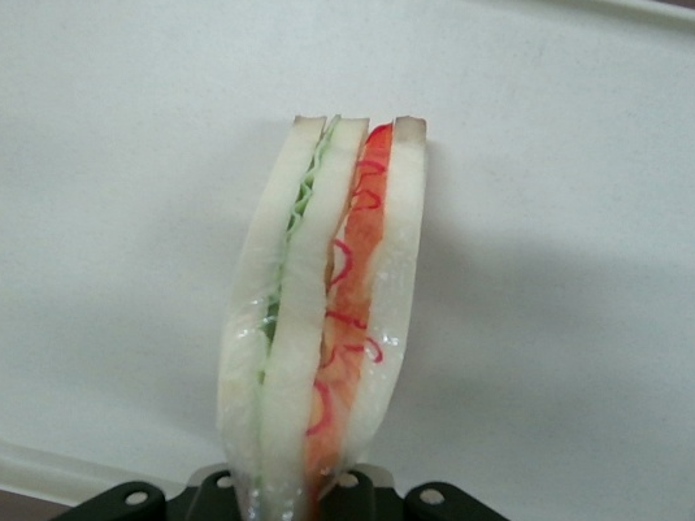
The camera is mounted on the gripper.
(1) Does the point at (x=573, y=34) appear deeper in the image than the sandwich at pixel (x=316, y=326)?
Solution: Yes.
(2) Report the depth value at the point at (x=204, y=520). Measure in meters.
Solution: Around 0.100 m.
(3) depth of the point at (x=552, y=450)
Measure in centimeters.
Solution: Around 22.9 cm.
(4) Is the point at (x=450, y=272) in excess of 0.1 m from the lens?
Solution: Yes.
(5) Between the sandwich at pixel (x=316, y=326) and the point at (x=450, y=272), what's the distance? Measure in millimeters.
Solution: Around 97 mm.
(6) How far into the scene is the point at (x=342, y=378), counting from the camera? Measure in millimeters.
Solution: Around 129 mm.
